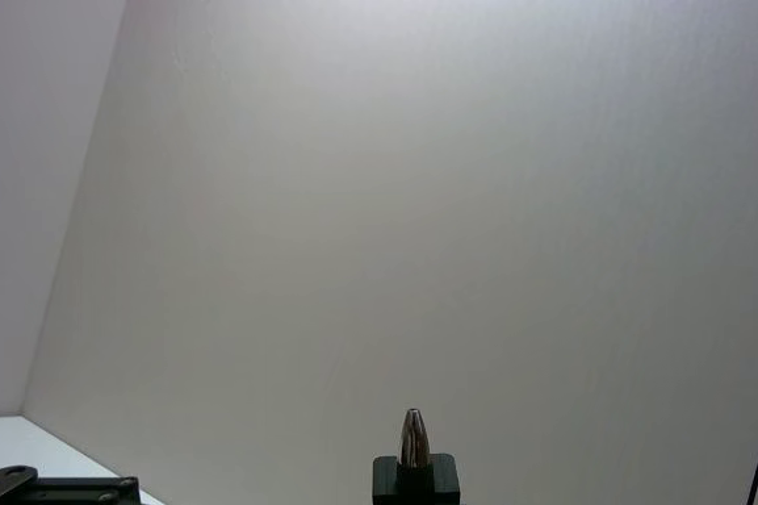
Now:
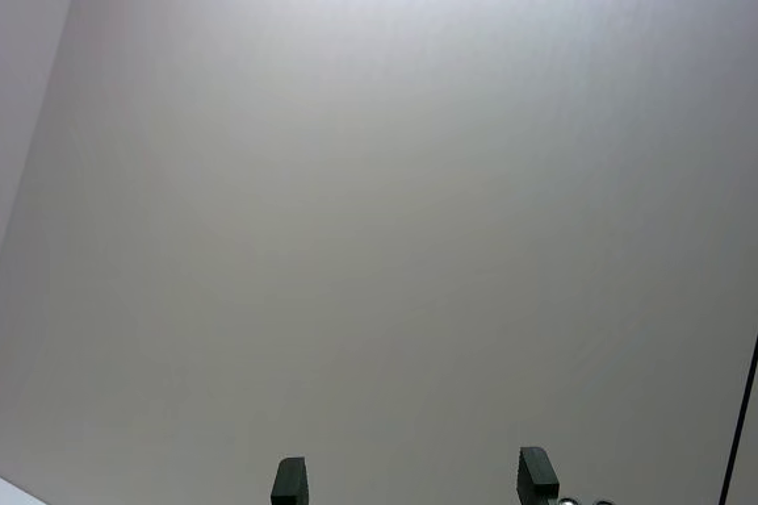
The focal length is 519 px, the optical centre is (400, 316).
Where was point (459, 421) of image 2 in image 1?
[493, 399]
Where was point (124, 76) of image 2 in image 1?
[176, 68]
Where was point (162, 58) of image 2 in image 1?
[211, 49]
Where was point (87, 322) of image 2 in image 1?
[143, 302]
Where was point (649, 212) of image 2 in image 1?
[688, 194]
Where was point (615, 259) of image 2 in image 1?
[651, 241]
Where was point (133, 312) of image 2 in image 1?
[185, 292]
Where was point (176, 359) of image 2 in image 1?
[225, 337]
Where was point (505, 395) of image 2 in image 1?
[538, 374]
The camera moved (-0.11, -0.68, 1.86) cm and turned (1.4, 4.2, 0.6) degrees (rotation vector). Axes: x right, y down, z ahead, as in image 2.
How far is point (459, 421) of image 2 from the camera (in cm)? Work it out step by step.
In image 1: (493, 399)
Lens distortion: small
With the camera's turn undone = (493, 399) rotated by (-1.4, -4.2, -0.6) degrees = (455, 410)
Shift in y = 410 - 421 = -11 px
Pixels from centre = 410 - 316 = 94 px
Depth = (focal length * move down - pixels from centre * move ahead) / shift = (519 * (-0.68) - 94 * 1.86) / (-11) = (-352.92 - 174.84) / (-11) = -527.76 / (-11) = 48.0 cm
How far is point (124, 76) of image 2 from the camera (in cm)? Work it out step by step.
In image 1: (176, 68)
Lens distortion: small
With the camera's turn undone = (176, 68) rotated by (-1.4, -4.2, -0.6) degrees = (130, 78)
Shift in x = 130 - 124 = 6 px, too small to triangulate
Depth by eye ≈ 70.3 cm
